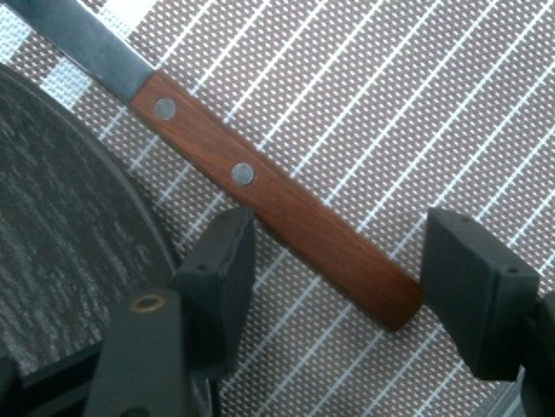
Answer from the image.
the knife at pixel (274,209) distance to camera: 10.7 cm
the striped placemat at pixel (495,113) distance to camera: 10.5 cm
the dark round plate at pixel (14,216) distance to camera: 10.2 cm
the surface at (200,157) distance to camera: 10.7 cm
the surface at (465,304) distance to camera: 7.2 cm
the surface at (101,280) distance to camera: 10.0 cm
